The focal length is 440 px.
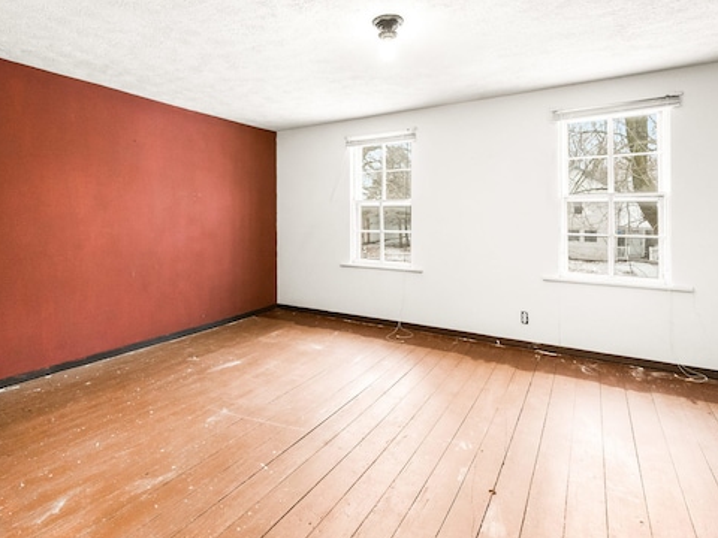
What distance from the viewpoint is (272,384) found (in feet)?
11.4

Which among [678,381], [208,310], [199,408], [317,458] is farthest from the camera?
[208,310]

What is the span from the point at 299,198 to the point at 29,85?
3288 millimetres

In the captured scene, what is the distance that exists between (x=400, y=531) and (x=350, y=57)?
10.4ft

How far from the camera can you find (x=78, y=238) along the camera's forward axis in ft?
12.3

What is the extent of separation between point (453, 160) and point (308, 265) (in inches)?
93.2

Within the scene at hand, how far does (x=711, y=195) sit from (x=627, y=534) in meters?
3.05

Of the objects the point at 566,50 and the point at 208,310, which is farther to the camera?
the point at 208,310

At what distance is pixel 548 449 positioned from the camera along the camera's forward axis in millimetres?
2619

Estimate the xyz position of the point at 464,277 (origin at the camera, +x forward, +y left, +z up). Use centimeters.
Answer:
(493, -113, -9)

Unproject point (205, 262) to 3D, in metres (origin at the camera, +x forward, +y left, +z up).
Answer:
(5.13, 1.83, 0.08)

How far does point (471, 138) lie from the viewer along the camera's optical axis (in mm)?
4770

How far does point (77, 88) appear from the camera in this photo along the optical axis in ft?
12.1

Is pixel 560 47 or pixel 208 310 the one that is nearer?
pixel 560 47

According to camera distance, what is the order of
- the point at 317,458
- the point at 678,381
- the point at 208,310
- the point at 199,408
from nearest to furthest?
the point at 317,458, the point at 199,408, the point at 678,381, the point at 208,310

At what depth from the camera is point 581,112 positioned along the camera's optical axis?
4242 mm

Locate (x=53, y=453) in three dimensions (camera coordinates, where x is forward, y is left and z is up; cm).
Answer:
(237, 172, -104)

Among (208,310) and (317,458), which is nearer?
(317,458)

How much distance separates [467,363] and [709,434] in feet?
5.56

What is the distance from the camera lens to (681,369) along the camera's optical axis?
3.96 m

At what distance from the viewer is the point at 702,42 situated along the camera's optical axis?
3.34m

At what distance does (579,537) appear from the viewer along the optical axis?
1.91m

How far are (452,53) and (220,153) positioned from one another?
303 cm
